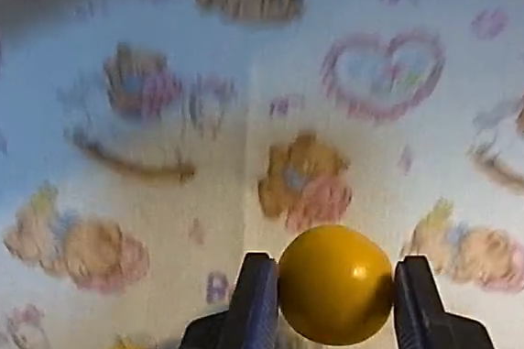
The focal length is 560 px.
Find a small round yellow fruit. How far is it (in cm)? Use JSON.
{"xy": [336, 289], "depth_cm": 11.6}
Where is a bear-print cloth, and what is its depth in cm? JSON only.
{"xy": [111, 156], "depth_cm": 15.9}
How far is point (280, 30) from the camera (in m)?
0.14
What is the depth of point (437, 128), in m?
0.17
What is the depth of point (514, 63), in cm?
16.0
